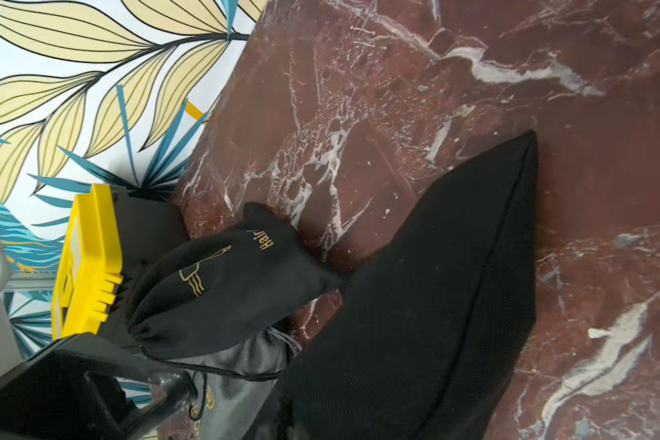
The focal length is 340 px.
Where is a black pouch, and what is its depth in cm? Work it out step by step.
Location: (227, 283)
Edge pixels: (138, 343), (299, 240)
Apparent size = sqrt((299 - 138)^2 + (343 - 240)^2) = 191 px
Actual size: about 19.9 cm
Distance = focal length * actual size / apparent size = 340 * 19.9 / 191 = 35.4 cm
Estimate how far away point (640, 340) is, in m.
0.194
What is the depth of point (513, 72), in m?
0.247
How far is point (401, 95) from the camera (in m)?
0.315
